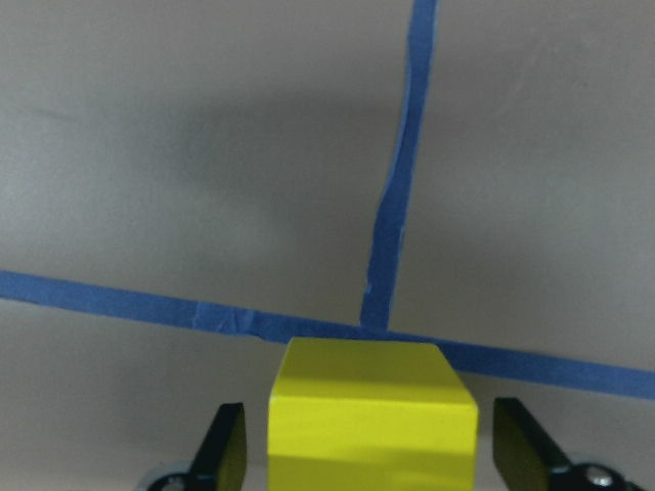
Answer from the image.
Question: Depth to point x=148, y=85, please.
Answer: 6.2 in

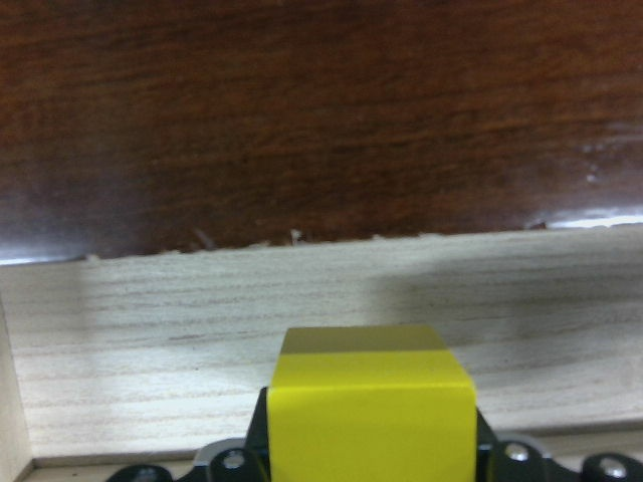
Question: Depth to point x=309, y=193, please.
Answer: 4.0 in

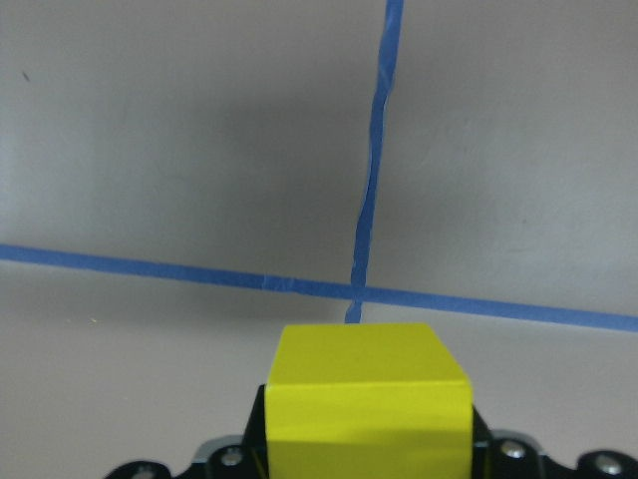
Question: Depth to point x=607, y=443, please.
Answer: 12.1 in

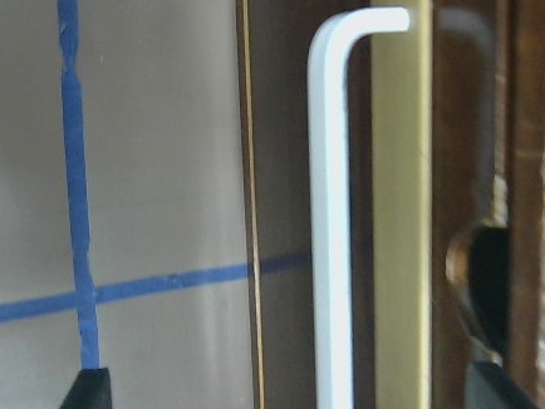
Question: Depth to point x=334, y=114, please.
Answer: 8.1 in

